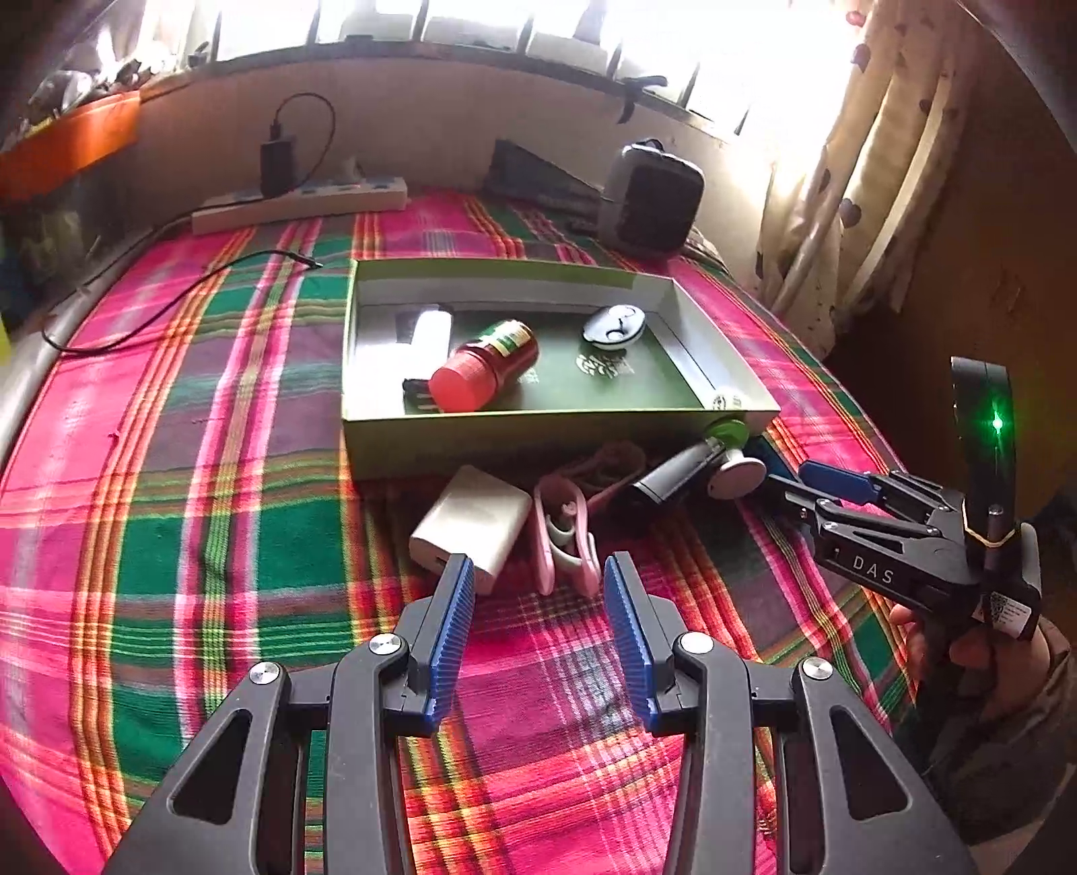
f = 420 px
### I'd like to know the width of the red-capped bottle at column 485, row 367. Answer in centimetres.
2.9cm

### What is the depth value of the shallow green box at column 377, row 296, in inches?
9.6in

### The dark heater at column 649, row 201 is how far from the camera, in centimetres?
38.6cm

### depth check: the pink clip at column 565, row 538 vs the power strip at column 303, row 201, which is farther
The power strip

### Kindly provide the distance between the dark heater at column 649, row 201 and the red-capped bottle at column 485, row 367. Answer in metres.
0.348m

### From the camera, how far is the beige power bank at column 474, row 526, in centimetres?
14.4cm

